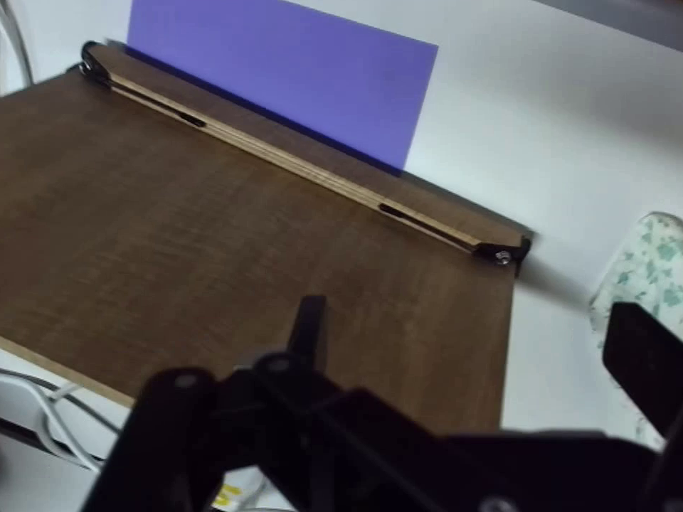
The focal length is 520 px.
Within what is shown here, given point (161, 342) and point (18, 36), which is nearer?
point (161, 342)

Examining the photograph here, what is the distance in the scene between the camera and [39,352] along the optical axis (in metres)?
0.250

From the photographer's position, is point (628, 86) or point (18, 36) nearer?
point (628, 86)

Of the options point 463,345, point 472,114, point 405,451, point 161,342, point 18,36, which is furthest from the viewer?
point 18,36

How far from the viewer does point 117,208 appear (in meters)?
0.335

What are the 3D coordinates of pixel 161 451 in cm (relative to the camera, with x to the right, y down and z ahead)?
(-3.0, 3.3, 9.0)

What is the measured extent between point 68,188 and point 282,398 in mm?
288

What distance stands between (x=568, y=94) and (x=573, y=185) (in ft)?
0.240

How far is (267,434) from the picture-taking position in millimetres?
117

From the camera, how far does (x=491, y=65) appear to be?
1.354 ft

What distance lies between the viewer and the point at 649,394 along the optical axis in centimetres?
13.2

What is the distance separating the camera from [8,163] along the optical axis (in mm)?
338

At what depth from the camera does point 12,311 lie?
0.860ft

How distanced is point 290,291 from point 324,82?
205mm

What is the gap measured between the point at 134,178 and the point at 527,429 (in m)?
0.402

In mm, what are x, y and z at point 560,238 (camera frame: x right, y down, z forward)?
(188, -15, 436)

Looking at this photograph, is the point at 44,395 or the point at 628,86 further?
the point at 44,395

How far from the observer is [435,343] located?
1.076ft

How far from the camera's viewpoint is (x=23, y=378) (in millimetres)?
572

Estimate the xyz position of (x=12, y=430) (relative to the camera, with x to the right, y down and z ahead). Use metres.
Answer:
(-0.369, 0.197, 0.609)

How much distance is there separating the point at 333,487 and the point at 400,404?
0.192 metres

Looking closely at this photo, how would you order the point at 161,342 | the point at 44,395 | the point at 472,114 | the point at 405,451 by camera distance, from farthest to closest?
the point at 44,395, the point at 472,114, the point at 161,342, the point at 405,451

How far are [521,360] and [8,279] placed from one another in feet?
1.295
